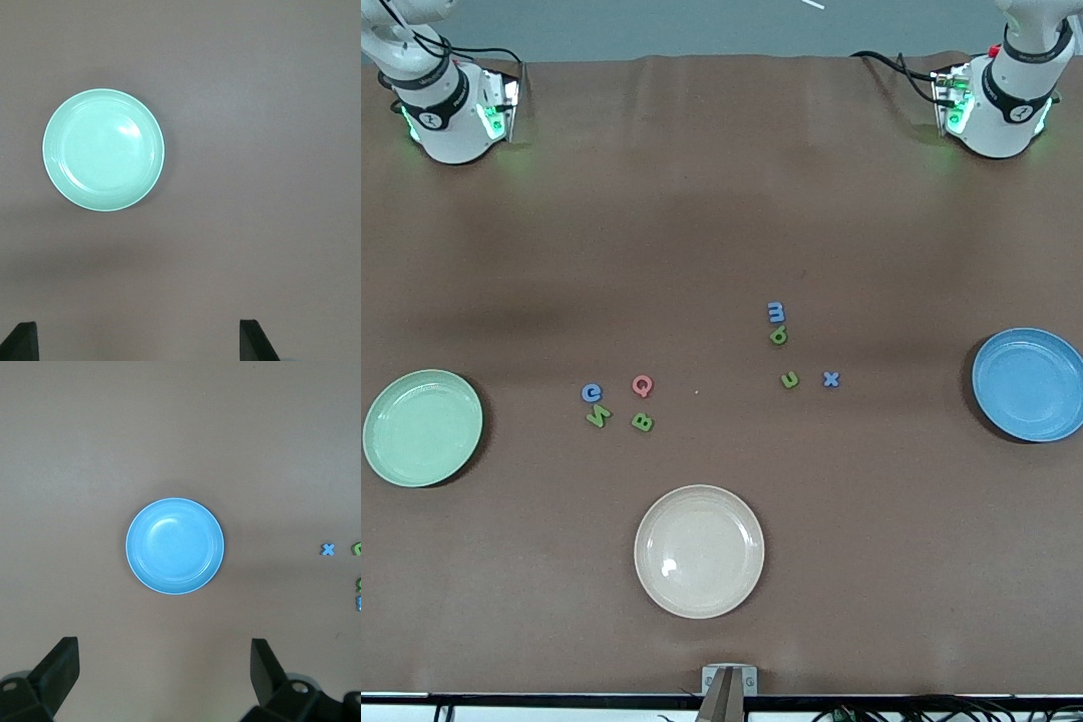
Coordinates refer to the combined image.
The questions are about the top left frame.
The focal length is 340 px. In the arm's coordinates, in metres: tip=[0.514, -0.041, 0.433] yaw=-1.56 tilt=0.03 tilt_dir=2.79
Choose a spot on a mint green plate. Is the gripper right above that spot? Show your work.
Mint green plate: at (104, 149)
Spot straight below the gripper: (155, 199)
Offset right in the image ≈ -0.085 m
Offset up in the image ≈ 0.087 m
Image right, in the arm's axes = (cos(yaw), sin(yaw)) = (cos(-1.56), sin(-1.56)) = (0.011, -1.000)
Image up, in the arm's axes = (-sin(yaw), cos(yaw)) = (1.000, 0.011)
Move = offset right × image right + offset up × image up = -0.085 × (0.011, -1.000) + 0.087 × (1.000, 0.011) = (0.086, 0.086) m
New position = tip + move = (0.514, -0.041) + (0.086, 0.086) = (0.600, 0.045) m
Length of the move = √(0.086² + 0.086²) = 0.122 m
Lined up (within 0.02 m)? 0.122 ≥ 0.02, so no
